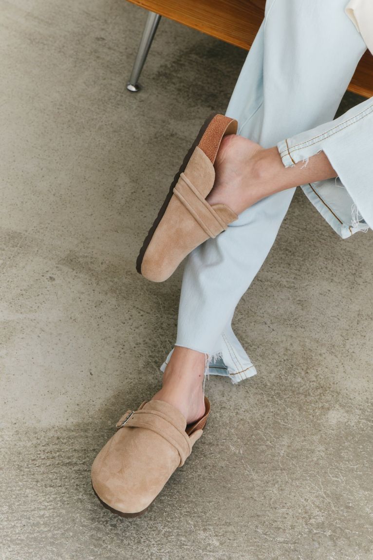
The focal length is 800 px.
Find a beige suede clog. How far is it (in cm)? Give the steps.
Position in the image: (187, 206)
Opposite edges: (156, 281), (227, 116)
Size in pixels = √((227 - 156)² + (281 - 116)²) = 180 px
Actual size ≈ 24.9 cm
Depth = focal length · actual size / size in pixels = 800 · 24.9 / 180 = 110.7 cm
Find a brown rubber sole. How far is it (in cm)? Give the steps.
Position in the image: (171, 192)
Opposite edges: (136, 269), (213, 112)
Size in pixels = √((213 - 136)² + (269 - 112)²) = 175 px
Actual size ≈ 24.6 cm
Depth = focal length · actual size / size in pixels = 800 · 24.6 / 175 = 112.5 cm
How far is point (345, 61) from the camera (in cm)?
112.8
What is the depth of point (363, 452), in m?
1.242
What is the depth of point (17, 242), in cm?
133.3
